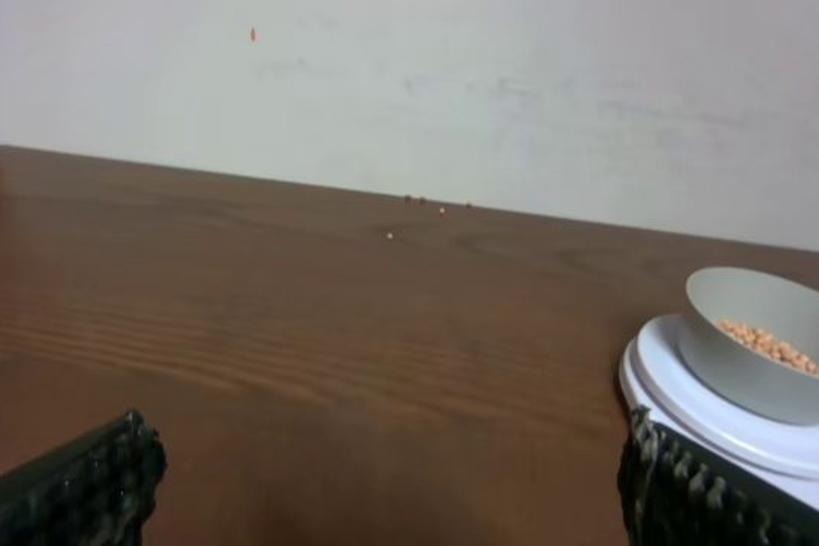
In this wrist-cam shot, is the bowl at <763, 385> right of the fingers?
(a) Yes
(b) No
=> (a) Yes
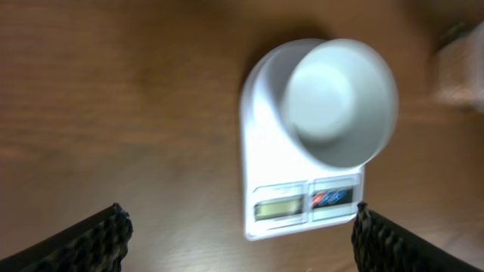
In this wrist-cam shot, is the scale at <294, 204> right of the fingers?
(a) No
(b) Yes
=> (b) Yes
